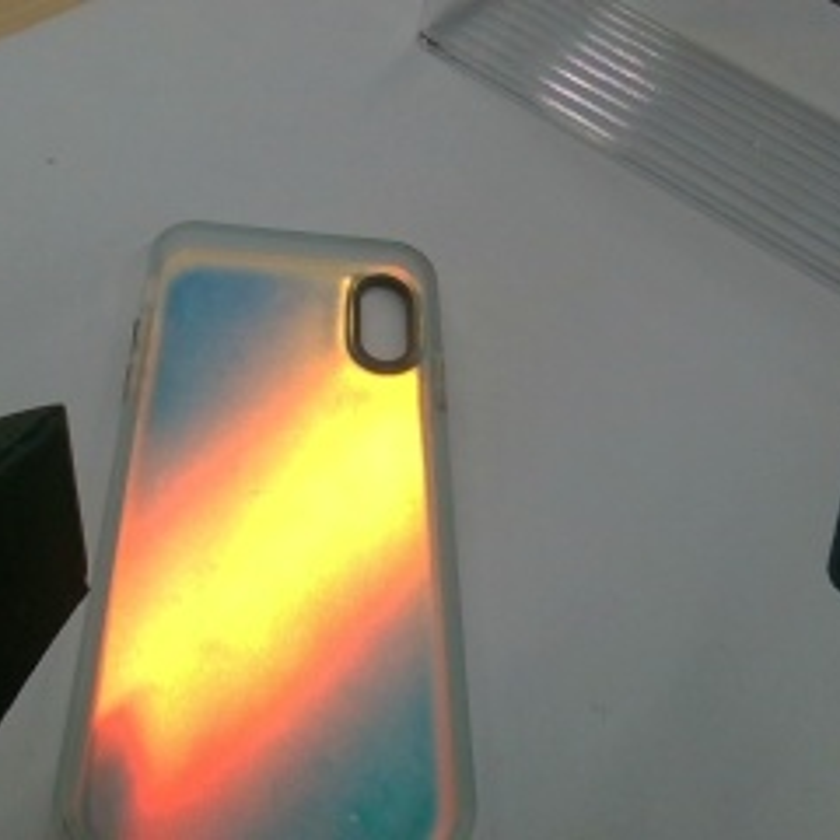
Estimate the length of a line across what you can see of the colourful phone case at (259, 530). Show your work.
Real size ≈ 7.7 cm
Edge pixels: (106, 530), (453, 530)
Size in the image = 453 - 106 = 347 px
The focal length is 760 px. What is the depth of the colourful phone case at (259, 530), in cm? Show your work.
Distance = focal length · real size / size in the image = 760 · 7.7 / 347 = 16.9 cm
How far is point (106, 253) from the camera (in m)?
0.201
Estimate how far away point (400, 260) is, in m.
0.218
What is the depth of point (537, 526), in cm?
18.2
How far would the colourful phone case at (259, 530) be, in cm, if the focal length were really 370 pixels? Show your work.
Distance = focal length · real size / size in the image = 370 · 7.7 / 347 = 8.2 cm
